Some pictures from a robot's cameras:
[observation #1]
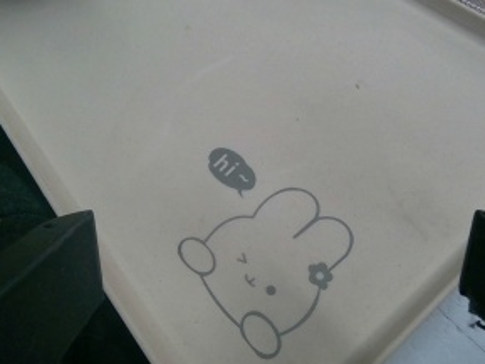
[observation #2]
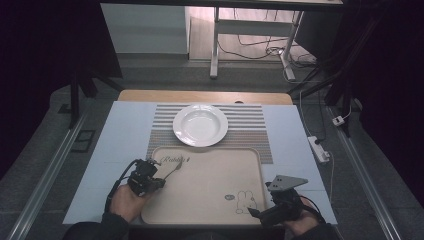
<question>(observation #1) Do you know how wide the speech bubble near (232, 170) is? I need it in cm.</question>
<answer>1.8</answer>
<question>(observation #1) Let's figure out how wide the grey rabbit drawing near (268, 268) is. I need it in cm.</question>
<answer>7.0</answer>
